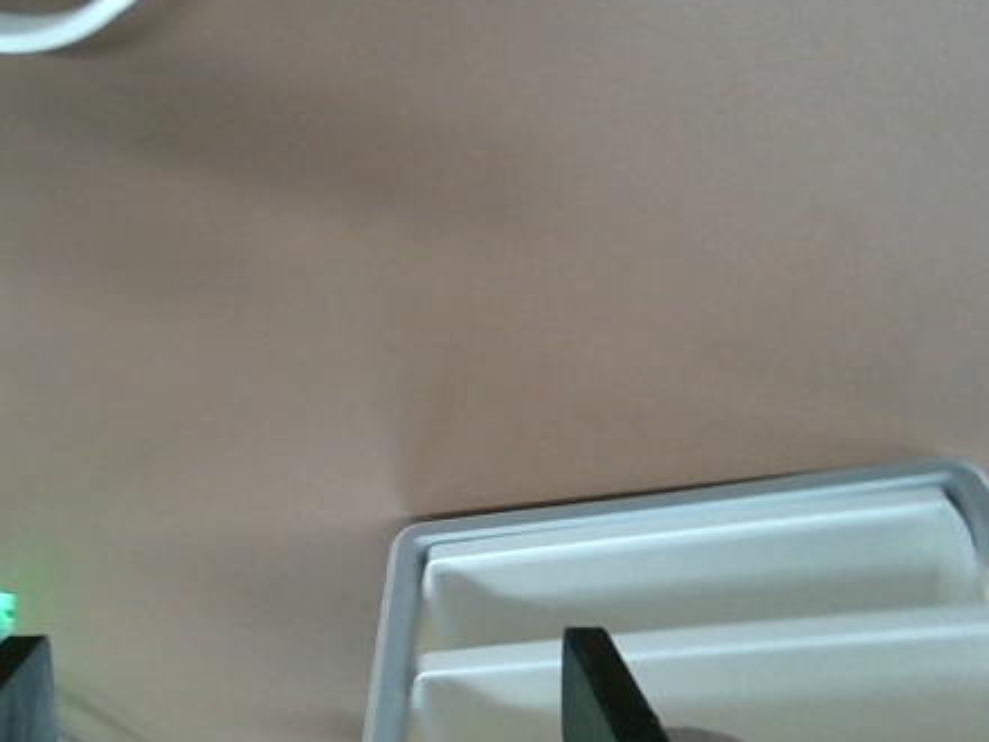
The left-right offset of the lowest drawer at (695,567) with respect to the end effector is 174 mm to the right.
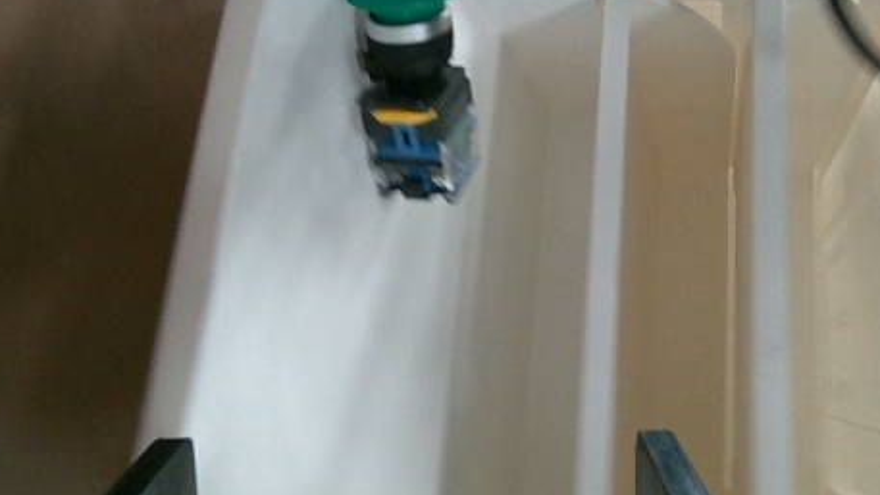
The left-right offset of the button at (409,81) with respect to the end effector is 10 mm to the left.
